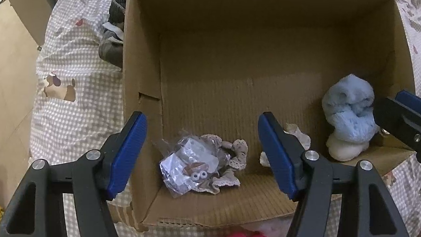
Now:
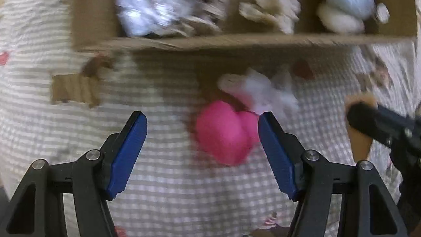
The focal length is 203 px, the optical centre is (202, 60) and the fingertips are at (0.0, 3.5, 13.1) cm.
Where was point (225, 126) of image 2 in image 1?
out of view
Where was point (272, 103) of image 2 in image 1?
[280, 231]
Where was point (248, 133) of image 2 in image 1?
out of view
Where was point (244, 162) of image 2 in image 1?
out of view
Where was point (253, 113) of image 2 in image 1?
out of view
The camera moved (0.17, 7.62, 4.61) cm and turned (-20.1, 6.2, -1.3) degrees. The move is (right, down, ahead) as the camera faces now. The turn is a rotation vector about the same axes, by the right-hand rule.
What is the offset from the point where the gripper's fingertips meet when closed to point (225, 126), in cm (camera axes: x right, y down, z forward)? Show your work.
Match in image 1: out of view, so can't triangulate
Estimated depth: about 12.5 cm
Right of the camera: about 1.5 cm
Down from the camera: about 4.2 cm
Offset = (right, down, depth) - fingertips = (1.5, 4.2, 12.5) - (0.0, 3.5, 13.1) = (1.5, 0.7, -0.6) cm
Between the fingers? yes
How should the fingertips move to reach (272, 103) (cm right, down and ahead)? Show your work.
Match in image 1: (280, 231)
Lens distortion: too large to triangulate
Estimated depth: about 14.1 cm
Right of the camera: about 5.2 cm
Down from the camera: about 3.2 cm
Offset = (right, down, depth) - fingertips = (5.2, 3.2, 14.1) - (0.0, 3.5, 13.1) = (5.2, -0.3, 1.0) cm
Between the fingers? no
